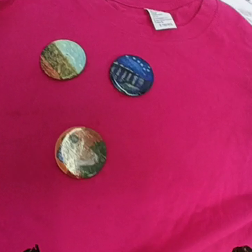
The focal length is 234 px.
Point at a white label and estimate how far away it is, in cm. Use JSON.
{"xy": [160, 19], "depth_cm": 23.4}
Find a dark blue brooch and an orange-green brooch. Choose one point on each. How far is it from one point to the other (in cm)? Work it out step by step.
Dark blue brooch: at (131, 75), depth ≈ 21.6 cm
Orange-green brooch: at (80, 151), depth ≈ 19.0 cm
Offset in the image plane ≈ 8.3 cm
Depth offset = 21.6 − 19.0 = 2.6 cm
Total distance = √(offset in the image plane² + depth offset²) = √(8.3² + 2.6²) = 8.7 cm
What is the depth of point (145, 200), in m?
0.199
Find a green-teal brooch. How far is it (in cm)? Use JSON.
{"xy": [62, 59], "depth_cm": 20.2}
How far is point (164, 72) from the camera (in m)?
0.231
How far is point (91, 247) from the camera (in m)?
0.179
